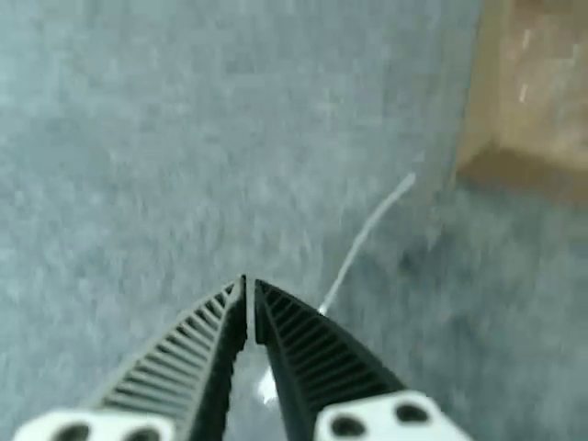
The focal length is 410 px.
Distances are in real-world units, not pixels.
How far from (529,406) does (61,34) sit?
1.185 feet

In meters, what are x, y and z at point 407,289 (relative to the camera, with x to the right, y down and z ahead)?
(0.065, 0.037, 0.234)

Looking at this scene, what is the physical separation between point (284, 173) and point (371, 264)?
7.4cm

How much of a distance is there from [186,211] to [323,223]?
0.082m

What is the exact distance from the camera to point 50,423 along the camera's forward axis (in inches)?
2.72

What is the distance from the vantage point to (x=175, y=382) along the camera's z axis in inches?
3.29

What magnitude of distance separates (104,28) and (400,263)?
0.789 feet

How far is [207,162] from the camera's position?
0.251m

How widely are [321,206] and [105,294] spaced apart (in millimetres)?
135

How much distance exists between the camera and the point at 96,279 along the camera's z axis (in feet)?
0.798

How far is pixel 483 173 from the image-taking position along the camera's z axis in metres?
0.235

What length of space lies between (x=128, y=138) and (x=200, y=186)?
5.6 centimetres

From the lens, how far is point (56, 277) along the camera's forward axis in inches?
9.60

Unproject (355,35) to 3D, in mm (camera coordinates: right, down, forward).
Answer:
(39, -117, 259)

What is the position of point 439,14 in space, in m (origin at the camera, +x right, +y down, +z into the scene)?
(0.092, -0.131, 0.261)

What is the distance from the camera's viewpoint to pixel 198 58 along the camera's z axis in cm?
26.1

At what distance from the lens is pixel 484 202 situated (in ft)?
0.783

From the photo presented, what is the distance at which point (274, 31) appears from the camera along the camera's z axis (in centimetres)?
26.1
